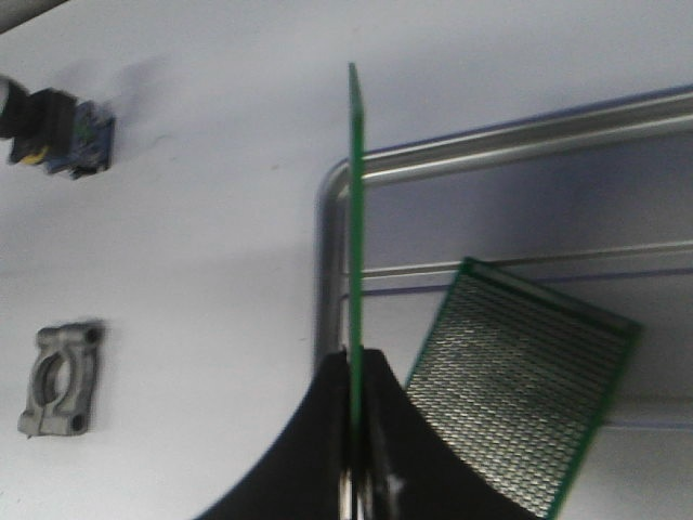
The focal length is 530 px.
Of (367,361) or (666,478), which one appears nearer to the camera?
(367,361)

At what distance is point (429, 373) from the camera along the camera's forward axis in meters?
0.190

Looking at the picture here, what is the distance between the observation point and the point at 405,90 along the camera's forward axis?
22.4 cm

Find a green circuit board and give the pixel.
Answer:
[353, 218]

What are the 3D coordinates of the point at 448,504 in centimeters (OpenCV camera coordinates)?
(1.2, 3.0, 6.3)

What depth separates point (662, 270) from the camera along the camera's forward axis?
16.5cm

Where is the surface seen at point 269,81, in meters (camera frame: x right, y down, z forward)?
(-0.036, -0.081, 0.261)

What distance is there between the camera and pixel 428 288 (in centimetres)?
19.8

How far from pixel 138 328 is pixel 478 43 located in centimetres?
20.3

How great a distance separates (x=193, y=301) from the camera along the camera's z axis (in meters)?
0.252

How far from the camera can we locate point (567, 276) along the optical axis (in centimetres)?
17.7

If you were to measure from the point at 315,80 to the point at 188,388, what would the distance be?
0.152 metres

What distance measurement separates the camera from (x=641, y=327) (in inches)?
6.41

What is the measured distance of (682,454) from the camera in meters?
0.152

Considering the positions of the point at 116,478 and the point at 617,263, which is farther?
the point at 116,478

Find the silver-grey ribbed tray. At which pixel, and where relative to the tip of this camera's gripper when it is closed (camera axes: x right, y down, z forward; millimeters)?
(510, 140), offset (57, -70, 76)

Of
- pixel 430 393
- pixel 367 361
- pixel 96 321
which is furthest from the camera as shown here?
pixel 96 321

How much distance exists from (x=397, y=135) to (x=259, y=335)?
0.103 metres

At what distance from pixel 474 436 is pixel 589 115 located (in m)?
0.114
